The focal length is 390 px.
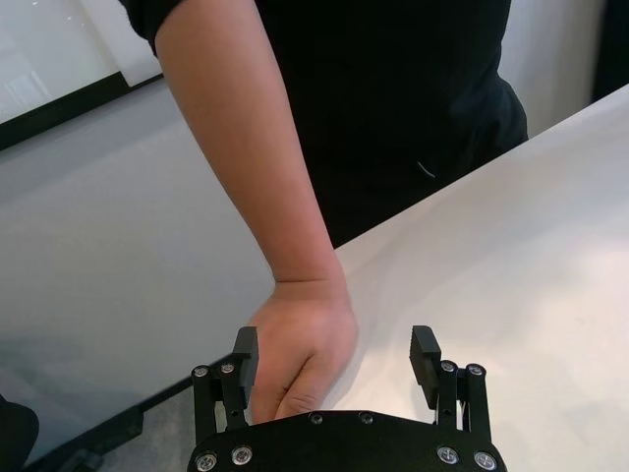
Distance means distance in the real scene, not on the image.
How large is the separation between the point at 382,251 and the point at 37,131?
103.0 centimetres

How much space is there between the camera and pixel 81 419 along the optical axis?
1.416m

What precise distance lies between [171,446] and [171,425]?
8.9 centimetres

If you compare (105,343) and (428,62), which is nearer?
(428,62)

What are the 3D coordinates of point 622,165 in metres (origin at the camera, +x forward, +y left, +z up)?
(0.337, -0.276, 0.066)

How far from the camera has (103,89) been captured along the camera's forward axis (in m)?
0.996

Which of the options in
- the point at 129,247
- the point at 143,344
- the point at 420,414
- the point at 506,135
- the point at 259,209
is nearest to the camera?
the point at 420,414

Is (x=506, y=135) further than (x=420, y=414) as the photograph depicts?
Yes

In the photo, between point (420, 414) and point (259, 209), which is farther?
point (259, 209)

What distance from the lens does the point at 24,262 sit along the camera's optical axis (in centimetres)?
112.2

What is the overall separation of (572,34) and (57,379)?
87.42 inches

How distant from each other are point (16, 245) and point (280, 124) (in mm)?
1180

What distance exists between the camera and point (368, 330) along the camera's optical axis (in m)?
0.296

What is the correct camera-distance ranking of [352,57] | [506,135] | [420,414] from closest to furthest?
1. [420,414]
2. [352,57]
3. [506,135]

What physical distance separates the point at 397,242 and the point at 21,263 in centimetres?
119.9

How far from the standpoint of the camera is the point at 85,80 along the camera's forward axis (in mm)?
980

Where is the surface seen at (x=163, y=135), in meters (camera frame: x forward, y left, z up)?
(1.102, 0.420, 0.301)

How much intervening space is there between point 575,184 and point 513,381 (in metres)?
0.215

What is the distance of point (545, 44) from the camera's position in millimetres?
1396

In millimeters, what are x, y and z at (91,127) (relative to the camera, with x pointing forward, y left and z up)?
(1033, 589, 304)

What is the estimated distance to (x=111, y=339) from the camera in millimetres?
1319

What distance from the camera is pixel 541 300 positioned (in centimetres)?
25.9

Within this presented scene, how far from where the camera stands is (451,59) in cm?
40.3
